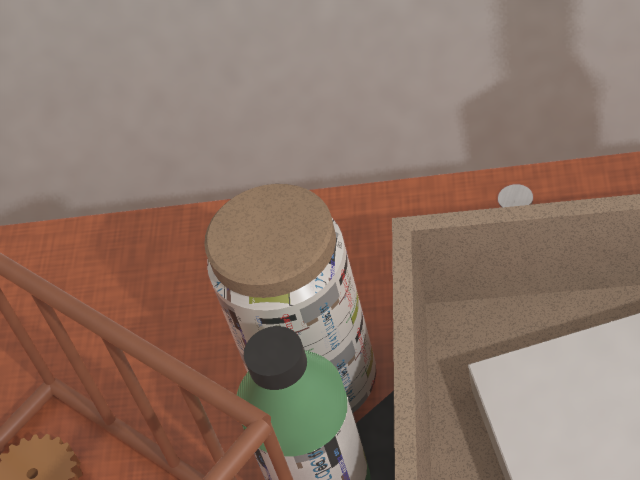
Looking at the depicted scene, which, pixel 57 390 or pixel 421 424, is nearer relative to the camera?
pixel 421 424

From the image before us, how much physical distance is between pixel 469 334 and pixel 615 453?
0.133 m

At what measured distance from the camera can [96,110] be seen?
3.976ft

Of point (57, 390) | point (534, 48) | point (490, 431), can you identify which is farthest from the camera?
point (534, 48)

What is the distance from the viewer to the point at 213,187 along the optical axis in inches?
50.87

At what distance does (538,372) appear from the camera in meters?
0.747

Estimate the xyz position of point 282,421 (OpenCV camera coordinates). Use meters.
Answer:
(-0.019, 0.092, 0.670)

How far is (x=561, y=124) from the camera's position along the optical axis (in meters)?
1.222

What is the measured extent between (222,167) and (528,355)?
1.879 ft

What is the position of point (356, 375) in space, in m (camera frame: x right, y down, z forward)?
(0.021, 0.078, 0.765)

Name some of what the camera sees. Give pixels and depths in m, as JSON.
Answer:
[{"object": "coin", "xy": [515, 196], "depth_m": 0.871}, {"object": "bottle", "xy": [302, 408], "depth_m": 0.669}]

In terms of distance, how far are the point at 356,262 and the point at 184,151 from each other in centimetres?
43.0

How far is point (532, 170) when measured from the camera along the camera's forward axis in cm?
88.6

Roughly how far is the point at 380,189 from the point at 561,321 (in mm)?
166

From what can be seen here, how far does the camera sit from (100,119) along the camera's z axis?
1221 millimetres

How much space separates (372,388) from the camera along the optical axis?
0.799 metres

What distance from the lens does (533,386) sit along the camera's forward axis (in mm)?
742

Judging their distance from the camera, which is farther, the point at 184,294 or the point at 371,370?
the point at 184,294
